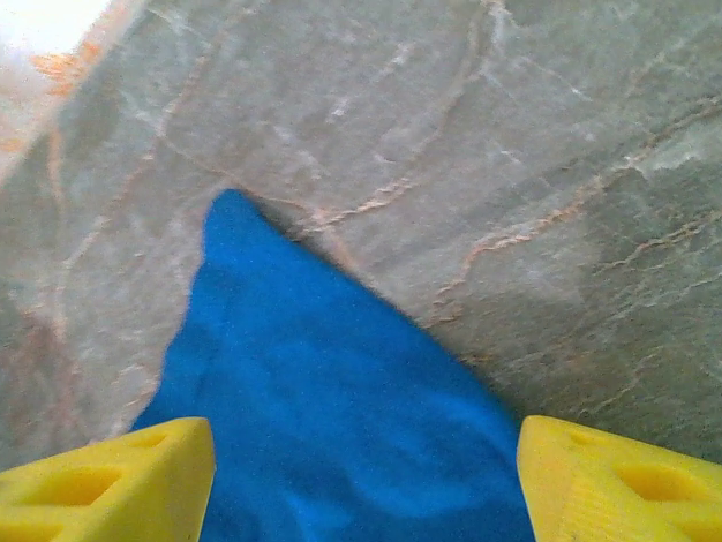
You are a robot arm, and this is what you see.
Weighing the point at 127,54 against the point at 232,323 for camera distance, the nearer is the point at 232,323.
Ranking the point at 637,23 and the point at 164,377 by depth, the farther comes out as the point at 164,377.
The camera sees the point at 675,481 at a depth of 69 mm.
